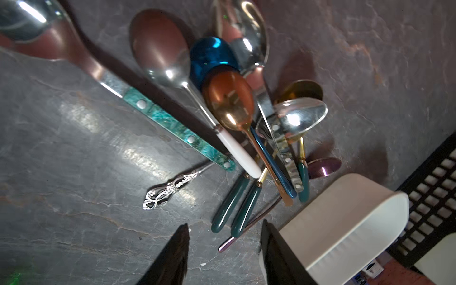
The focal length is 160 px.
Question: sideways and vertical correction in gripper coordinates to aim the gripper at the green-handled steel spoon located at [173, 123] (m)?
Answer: Left: 0.044 m / up: 0.041 m

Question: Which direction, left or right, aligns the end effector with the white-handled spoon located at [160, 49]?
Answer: Left

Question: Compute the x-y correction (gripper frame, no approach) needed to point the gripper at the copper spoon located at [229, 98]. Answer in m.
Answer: Right: 0.002 m / up: 0.060 m

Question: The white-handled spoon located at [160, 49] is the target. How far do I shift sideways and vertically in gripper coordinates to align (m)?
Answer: Left: 0.043 m / up: 0.091 m

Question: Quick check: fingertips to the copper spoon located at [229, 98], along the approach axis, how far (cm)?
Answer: 6.2 cm

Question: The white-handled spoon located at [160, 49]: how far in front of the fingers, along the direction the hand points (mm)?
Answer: 58 mm

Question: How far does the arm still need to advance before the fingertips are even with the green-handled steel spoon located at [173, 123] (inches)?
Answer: 2.4 in

